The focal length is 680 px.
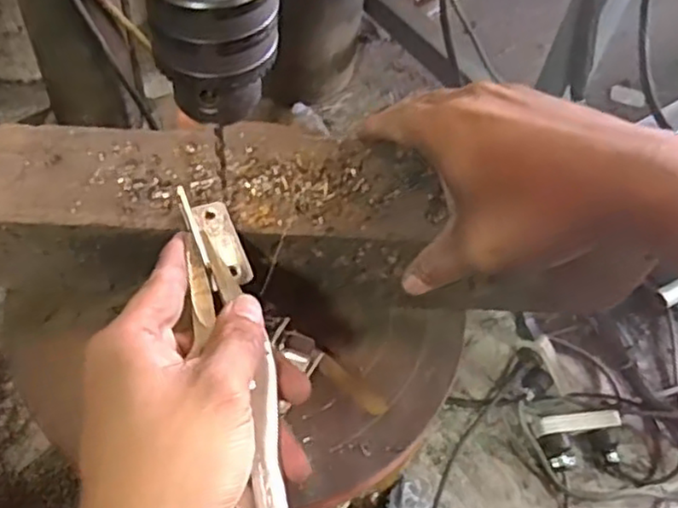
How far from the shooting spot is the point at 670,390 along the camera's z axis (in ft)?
3.55

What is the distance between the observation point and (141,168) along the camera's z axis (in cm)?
41.7

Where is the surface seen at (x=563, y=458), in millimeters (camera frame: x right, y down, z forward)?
(299, 283, 968)

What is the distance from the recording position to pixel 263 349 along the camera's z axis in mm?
328

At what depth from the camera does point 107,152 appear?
0.42 m

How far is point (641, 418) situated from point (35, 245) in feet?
2.96

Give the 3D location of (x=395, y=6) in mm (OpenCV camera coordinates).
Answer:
(93, -451, 1300)

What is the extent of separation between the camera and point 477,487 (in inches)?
37.42

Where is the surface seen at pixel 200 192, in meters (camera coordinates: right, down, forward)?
(-0.087, -0.037, 0.413)

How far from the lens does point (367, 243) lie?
0.41m

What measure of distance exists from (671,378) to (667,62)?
103.6 cm

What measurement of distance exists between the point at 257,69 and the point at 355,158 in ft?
0.51

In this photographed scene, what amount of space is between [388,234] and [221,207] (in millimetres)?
100

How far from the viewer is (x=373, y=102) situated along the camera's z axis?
4.501 ft

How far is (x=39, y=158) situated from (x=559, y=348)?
884 mm

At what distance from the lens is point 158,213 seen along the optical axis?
0.40 m

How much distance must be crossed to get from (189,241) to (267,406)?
10.0 cm

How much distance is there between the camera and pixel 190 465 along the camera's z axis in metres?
0.26
